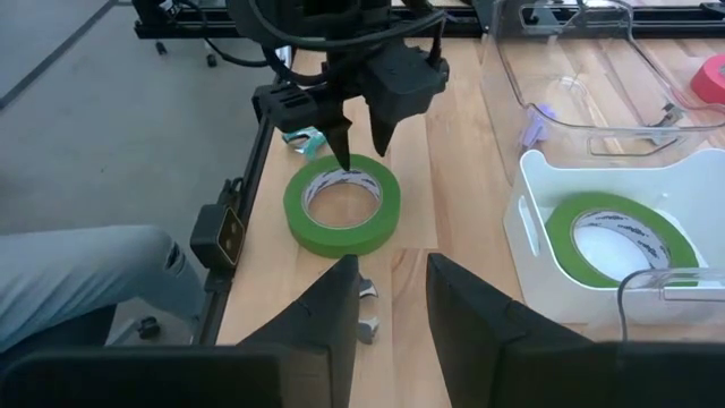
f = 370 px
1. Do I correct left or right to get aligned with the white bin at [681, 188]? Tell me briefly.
Should be right.
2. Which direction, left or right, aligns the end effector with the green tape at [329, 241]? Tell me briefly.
Left, judging by the image.
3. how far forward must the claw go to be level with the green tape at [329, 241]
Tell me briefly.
The green tape at [329, 241] is 8.5 inches ahead.
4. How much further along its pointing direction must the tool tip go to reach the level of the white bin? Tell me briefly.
Around 9.6 inches forward.
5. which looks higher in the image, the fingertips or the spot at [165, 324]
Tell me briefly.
The fingertips are higher in the image.
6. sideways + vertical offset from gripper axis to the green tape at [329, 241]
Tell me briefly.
Move 1.6 inches left and 3.8 inches down.
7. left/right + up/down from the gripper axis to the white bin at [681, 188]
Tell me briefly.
Go 11.9 inches right and 2.0 inches down.
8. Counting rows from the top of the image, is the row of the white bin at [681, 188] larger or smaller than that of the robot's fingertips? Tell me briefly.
The row number is smaller for the white bin at [681, 188].
